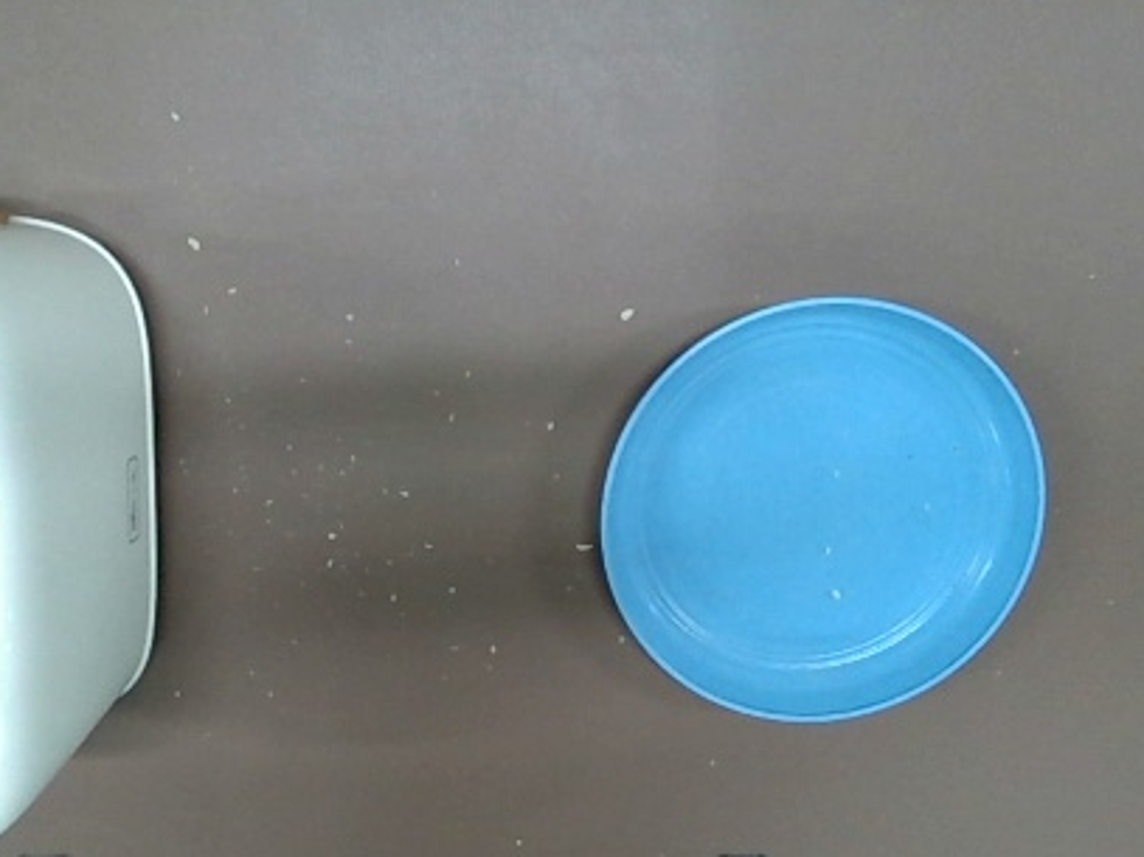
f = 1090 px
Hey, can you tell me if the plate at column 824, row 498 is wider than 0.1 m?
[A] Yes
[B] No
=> A
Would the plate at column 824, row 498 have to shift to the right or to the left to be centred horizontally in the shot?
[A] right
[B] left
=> B
